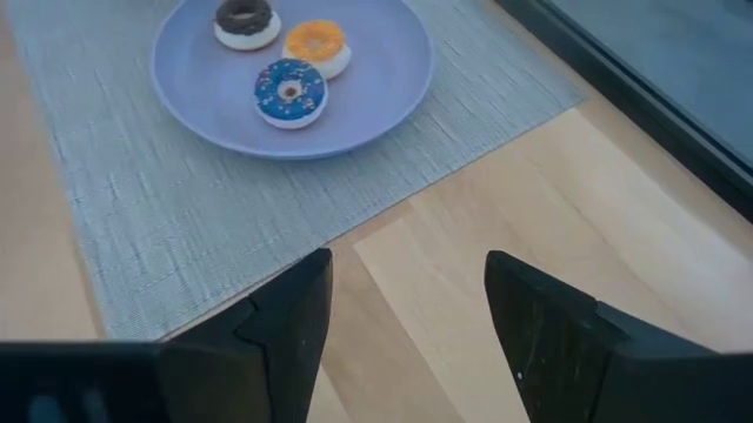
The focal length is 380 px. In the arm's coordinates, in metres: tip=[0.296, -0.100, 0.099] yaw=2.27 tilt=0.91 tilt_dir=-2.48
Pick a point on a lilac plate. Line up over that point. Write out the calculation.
Lilac plate: at (205, 74)
Going straight down, the gripper lands at: (386, 355)
Offset right in the picture ≈ -0.132 m
Offset up in the picture ≈ 0.191 m
Picture right, in the arm's axes = (cos(yaw), sin(yaw)) = (cos(2.27), sin(2.27)) = (-0.644, 0.765)
Picture up, in the arm's axes = (-sin(yaw), cos(yaw)) = (-0.765, -0.644)
Move = offset right · picture right + offset up · picture up = -0.132 · (-0.644, 0.765) + 0.191 · (-0.765, -0.644) = (-0.061, -0.224) m
Goal = tip + move = (0.296, -0.100) + (-0.061, -0.224) = (0.235, -0.324) m
Distance to move = √((-0.061)² + (-0.224)²) = 0.232 m
Lined up already (within 0.02 m)? 0.232 ≥ 0.02, so no
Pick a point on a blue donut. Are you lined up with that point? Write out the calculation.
Blue donut: at (291, 84)
Going straight down, the gripper lands at: (386, 355)
Offset right in the picture ≈ -0.065 m
Offset up in the picture ≈ 0.167 m
Picture right, in the arm's axes = (cos(yaw), sin(yaw)) = (cos(2.27), sin(2.27)) = (-0.644, 0.765)
Picture up, in the arm's axes = (-sin(yaw), cos(yaw)) = (-0.765, -0.644)
Move = offset right · picture right + offset up · picture up = -0.065 · (-0.644, 0.765) + 0.167 · (-0.765, -0.644) = (-0.086, -0.157) m
Goal = tip + move = (0.296, -0.100) + (-0.086, -0.157) = (0.210, -0.257) m
Distance to move = √((-0.086)² + (-0.157)²) = 0.179 m
Lined up (within 0.02 m)? 0.179 ≥ 0.02, so no
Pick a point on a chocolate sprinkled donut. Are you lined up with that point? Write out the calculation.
Chocolate sprinkled donut: at (239, 17)
Going straight down, the gripper lands at: (386, 355)
Offset right in the picture ≈ -0.112 m
Offset up in the picture ≈ 0.237 m
Picture right, in the arm's axes = (cos(yaw), sin(yaw)) = (cos(2.27), sin(2.27)) = (-0.644, 0.765)
Picture up, in the arm's axes = (-sin(yaw), cos(yaw)) = (-0.765, -0.644)
Move = offset right · picture right + offset up · picture up = -0.112 · (-0.644, 0.765) + 0.237 · (-0.765, -0.644) = (-0.109, -0.238) m
Goal = tip + move = (0.296, -0.100) + (-0.109, -0.238) = (0.187, -0.338) m
Distance to move = √((-0.109)² + (-0.238)²) = 0.262 m
Lined up (within 0.02 m)? 0.262 ≥ 0.02, so no
